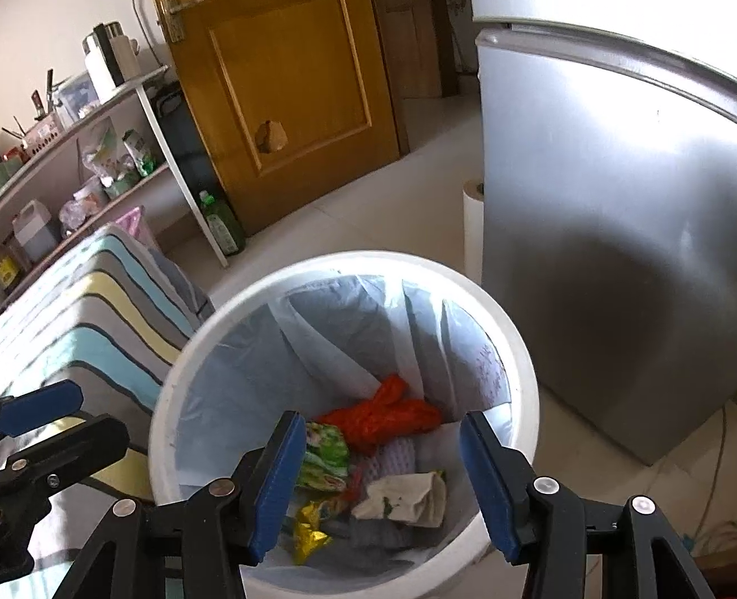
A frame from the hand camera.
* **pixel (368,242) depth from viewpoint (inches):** 43
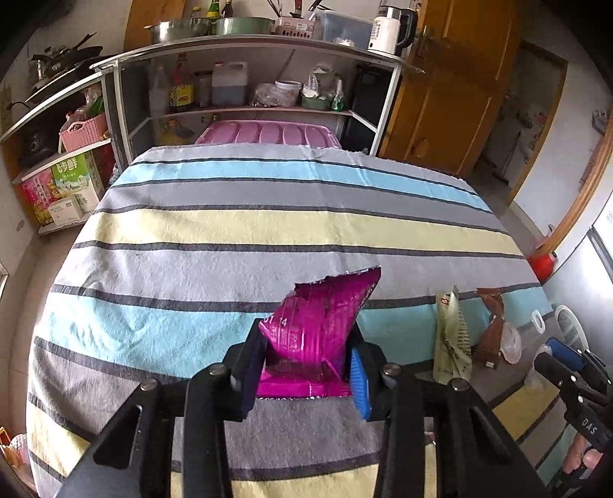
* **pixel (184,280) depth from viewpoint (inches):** 6
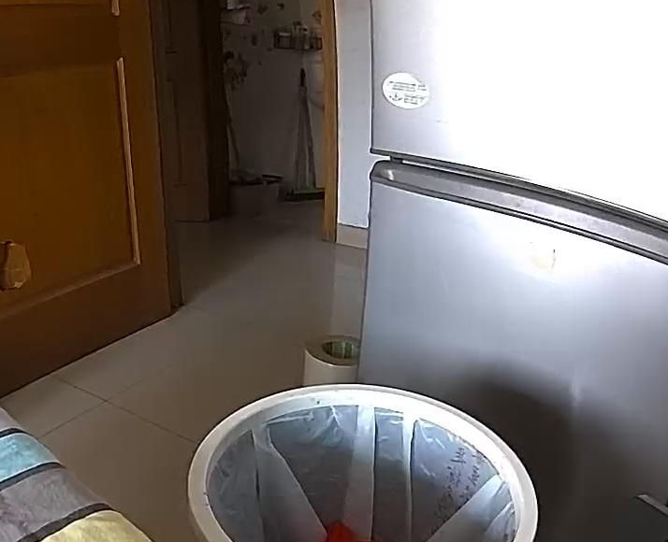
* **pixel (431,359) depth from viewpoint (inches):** 29
